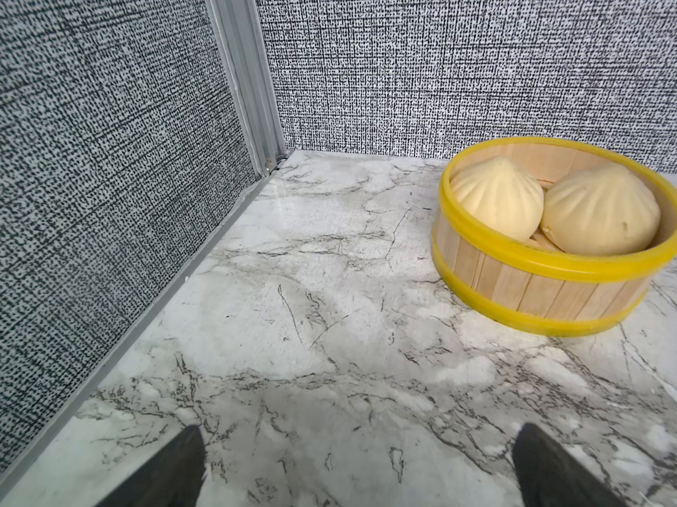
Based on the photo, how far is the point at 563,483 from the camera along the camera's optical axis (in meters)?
0.07

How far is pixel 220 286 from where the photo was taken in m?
0.28

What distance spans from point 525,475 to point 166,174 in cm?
38.8

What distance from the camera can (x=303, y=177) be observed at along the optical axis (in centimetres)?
40.6

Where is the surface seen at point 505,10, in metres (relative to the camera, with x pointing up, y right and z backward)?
(0.247, 0.182, -0.340)

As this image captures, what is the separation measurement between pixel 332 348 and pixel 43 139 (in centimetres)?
26.1

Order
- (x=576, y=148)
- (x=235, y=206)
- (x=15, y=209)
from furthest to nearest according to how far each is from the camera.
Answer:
(x=235, y=206)
(x=576, y=148)
(x=15, y=209)

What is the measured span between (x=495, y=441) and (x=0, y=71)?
1.251 ft

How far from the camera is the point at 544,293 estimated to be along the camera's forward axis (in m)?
0.19

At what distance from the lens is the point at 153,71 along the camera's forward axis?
1.087 feet

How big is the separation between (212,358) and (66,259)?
0.15 meters

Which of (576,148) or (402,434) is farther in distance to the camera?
(576,148)

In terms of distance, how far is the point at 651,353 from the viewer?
195 millimetres

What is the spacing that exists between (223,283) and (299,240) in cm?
8.1

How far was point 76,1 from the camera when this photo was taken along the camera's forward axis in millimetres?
264

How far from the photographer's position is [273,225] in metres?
0.34

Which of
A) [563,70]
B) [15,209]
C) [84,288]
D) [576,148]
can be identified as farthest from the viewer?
[563,70]

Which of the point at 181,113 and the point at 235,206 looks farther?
the point at 235,206

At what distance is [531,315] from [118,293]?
14.20 inches

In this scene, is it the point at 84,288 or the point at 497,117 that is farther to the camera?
the point at 497,117

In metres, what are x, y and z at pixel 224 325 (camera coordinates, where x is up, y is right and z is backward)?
(-0.054, -0.088, -0.252)

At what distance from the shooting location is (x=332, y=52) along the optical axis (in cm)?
41.6

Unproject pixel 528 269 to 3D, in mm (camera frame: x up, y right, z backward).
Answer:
(-9, 117, -188)
